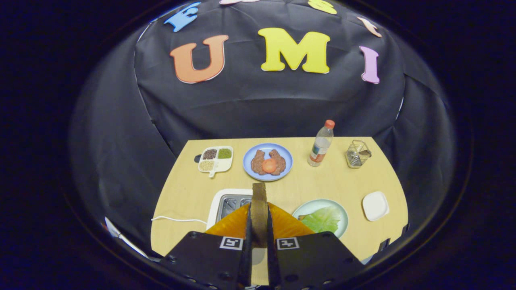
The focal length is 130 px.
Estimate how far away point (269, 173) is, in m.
0.48
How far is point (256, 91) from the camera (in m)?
0.59
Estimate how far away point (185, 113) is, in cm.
62.3
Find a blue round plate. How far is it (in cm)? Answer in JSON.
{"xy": [266, 147], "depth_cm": 58.0}
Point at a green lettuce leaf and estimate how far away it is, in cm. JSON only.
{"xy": [321, 220], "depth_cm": 30.7}
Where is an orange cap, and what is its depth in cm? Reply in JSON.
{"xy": [330, 124], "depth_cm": 36.4}
